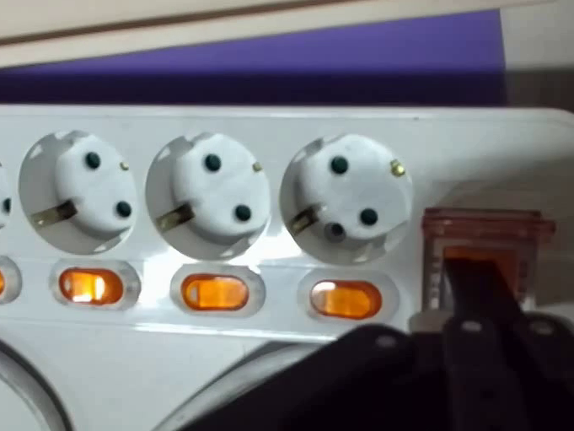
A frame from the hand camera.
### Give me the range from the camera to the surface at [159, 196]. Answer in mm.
200 mm

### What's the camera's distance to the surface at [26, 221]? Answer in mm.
207 mm

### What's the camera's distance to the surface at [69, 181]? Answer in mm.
217 mm

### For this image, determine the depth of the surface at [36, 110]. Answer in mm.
199 mm

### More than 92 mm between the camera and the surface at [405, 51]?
Yes

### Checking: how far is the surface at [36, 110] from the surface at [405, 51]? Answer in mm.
117 mm

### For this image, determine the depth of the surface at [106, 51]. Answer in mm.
208 mm

